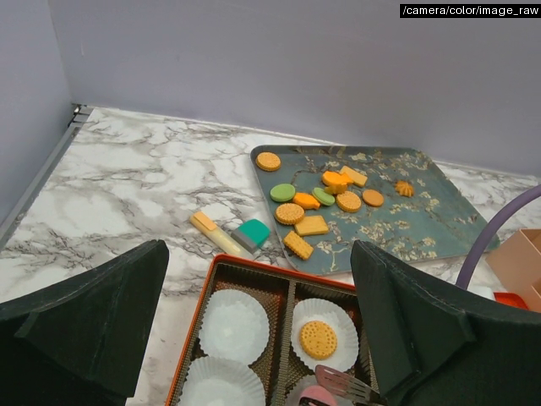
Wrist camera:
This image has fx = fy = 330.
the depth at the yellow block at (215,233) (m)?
0.501 m
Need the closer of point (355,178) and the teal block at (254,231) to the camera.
The teal block at (254,231)
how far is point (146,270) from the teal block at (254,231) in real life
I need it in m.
0.389 m
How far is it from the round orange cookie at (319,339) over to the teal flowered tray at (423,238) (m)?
0.310 m
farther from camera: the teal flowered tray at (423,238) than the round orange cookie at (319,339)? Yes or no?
Yes
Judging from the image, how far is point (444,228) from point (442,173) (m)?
0.172 m
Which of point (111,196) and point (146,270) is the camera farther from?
Point (111,196)
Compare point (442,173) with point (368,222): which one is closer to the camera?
Point (368,222)
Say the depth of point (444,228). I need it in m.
0.640 m
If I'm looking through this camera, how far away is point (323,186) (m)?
0.643 m
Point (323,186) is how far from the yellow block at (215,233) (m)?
0.245 m
